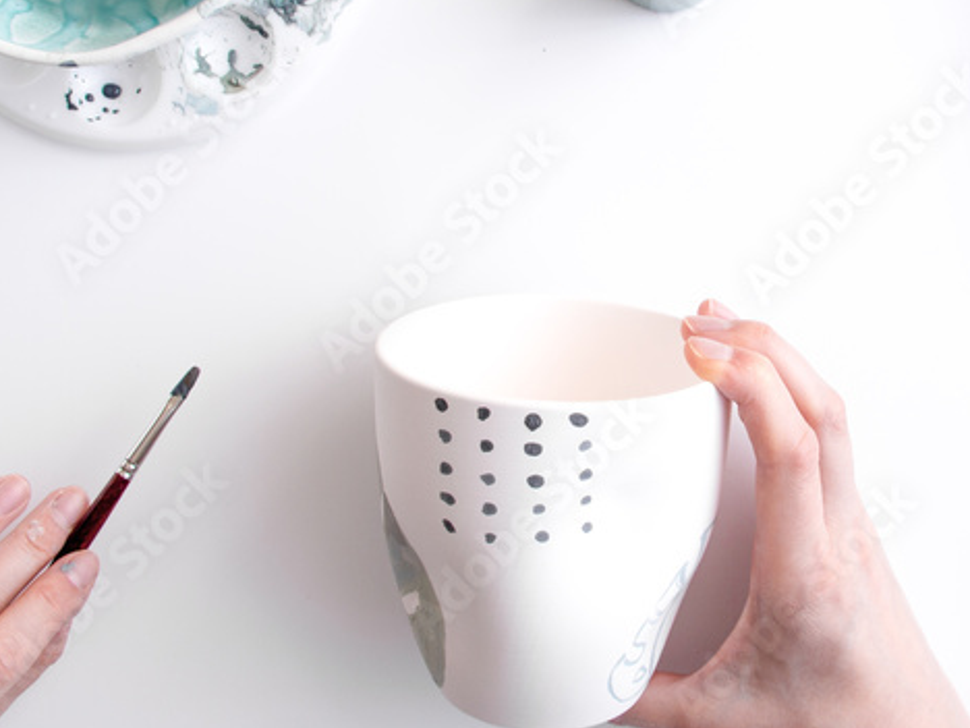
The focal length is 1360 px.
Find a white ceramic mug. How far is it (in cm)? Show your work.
Pixel: (544, 498)
Edge pixels: (535, 295), (552, 726)
Size in pixels = sqrt((552 - 535)^2 + (726 - 295)^2) = 431 px
Physical size: about 9.8 cm
Depth = focal length * physical size / size in pixels = 1360 * 9.8 / 431 = 30.9 cm
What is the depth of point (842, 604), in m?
0.36
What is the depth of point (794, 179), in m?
0.40
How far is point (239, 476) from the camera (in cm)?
39.3
